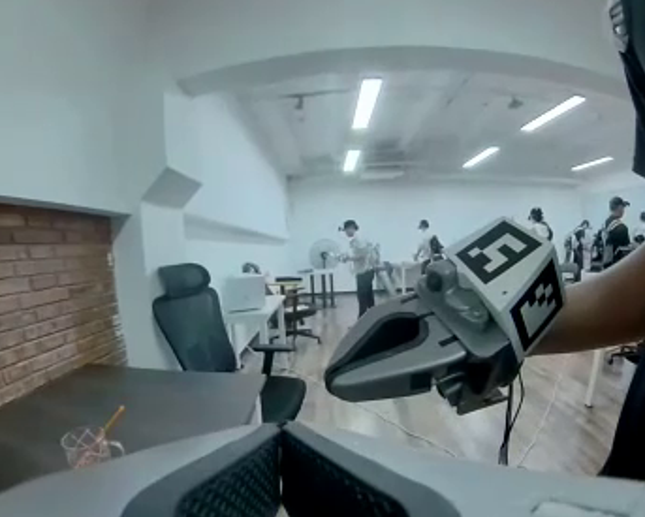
the spot at pixel [213, 125] camera range (cm) = 231
cup pixel = [87, 446]
